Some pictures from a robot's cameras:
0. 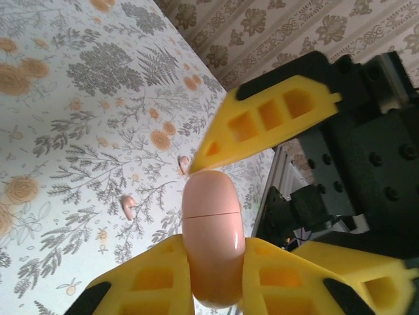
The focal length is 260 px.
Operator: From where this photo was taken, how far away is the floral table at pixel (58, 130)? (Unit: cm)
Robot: 32.1
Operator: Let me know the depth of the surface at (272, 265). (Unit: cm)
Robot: 6.9
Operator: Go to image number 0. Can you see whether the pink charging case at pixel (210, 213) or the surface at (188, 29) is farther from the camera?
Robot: surface at (188, 29)
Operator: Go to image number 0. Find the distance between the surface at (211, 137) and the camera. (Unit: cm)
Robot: 10.2
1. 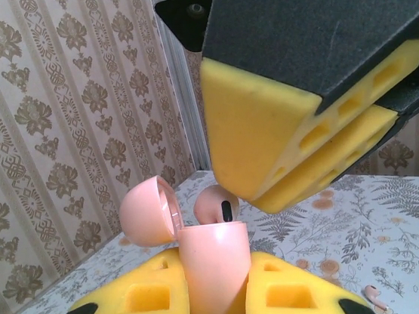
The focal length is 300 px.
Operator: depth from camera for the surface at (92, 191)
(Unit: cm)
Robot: 64.8
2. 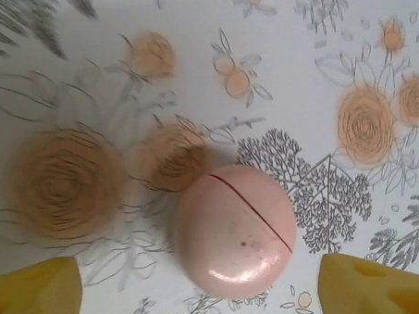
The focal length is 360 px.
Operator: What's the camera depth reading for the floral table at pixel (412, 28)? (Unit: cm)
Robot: 20.6
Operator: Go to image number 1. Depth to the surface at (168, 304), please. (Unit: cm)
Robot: 6.8
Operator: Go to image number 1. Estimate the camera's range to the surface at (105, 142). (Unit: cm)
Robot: 67.7
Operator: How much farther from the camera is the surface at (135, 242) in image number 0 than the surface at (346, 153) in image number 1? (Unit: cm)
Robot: 22.5
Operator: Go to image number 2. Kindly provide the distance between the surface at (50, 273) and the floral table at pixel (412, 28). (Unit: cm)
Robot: 22.0
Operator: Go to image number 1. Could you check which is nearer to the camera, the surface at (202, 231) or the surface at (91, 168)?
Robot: surface at (202, 231)
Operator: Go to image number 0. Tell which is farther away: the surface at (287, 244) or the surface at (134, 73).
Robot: surface at (287, 244)
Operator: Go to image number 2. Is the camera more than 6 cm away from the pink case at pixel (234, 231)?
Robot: Yes
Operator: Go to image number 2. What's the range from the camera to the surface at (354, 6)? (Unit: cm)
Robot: 18.6
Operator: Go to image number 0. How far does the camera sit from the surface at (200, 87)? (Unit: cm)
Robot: 62.9
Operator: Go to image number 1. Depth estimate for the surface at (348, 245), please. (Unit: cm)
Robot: 45.9
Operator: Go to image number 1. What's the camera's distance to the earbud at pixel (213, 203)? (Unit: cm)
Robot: 9.4
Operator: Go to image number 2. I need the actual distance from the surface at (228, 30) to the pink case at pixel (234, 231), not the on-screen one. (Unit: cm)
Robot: 8.5
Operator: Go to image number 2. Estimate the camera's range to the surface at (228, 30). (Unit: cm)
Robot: 15.3
